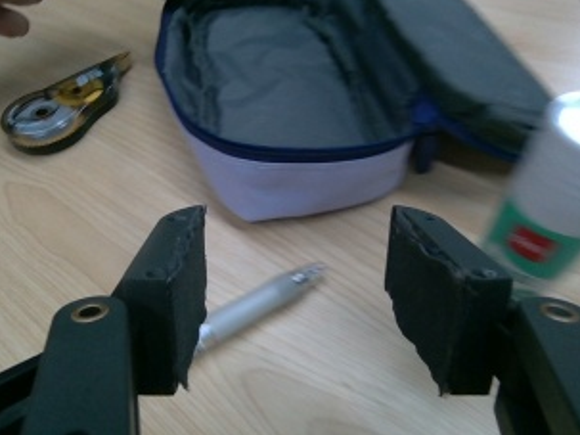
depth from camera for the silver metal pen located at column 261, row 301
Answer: About 0.167 m.
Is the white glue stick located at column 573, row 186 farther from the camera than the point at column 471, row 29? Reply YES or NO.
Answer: NO
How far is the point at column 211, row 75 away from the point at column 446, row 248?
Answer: Estimated: 0.225 m.
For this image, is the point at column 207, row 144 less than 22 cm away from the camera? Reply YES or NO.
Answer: YES
